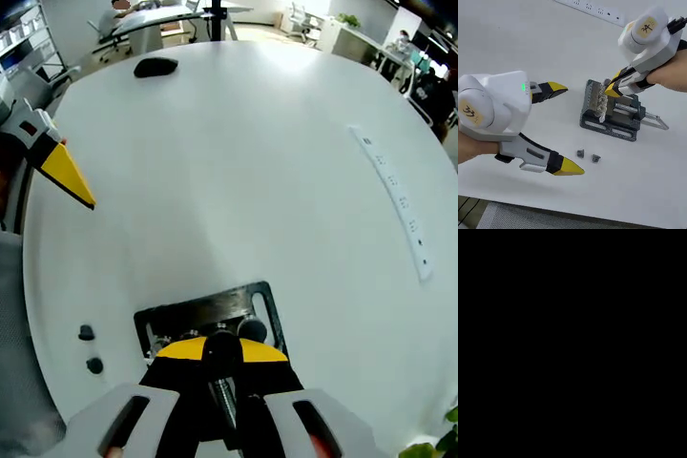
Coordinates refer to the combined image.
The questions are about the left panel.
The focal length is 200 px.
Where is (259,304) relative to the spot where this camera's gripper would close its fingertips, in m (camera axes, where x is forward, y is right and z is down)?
(0.067, 0.034, 0.001)

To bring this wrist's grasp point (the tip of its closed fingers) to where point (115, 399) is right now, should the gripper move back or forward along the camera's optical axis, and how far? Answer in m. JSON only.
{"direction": "back", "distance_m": 0.081}

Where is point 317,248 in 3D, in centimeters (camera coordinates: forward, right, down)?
(21.2, 9.9, 2.0)

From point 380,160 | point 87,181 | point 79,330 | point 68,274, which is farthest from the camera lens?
point 380,160

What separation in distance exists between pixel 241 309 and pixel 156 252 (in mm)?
106

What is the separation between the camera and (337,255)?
211 millimetres

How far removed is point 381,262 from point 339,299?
8.8cm

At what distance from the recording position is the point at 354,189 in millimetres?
246

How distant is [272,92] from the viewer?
12.11 inches

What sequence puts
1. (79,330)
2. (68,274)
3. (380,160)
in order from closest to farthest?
(79,330)
(68,274)
(380,160)

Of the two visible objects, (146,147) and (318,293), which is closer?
(318,293)

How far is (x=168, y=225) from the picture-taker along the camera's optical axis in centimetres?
20.9

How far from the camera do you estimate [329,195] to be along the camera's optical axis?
0.237 meters

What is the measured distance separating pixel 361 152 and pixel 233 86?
9.87 inches

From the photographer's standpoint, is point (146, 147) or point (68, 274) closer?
point (68, 274)

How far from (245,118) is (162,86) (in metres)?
0.182

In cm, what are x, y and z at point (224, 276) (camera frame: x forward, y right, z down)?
(19.5, -0.4, 4.6)

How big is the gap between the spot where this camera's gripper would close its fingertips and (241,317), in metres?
0.025

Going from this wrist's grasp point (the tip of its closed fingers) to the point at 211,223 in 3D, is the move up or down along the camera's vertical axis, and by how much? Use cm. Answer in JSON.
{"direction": "up", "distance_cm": 7.7}

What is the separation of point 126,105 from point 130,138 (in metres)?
0.100

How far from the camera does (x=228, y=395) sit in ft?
0.409

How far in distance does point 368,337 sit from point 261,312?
5.85 inches

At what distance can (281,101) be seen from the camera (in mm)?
298

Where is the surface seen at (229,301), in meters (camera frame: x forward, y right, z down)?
(0.145, 0.001, 0.055)

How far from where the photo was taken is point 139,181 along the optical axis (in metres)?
0.225

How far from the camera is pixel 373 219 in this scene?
0.764 feet

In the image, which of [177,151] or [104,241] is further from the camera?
[177,151]
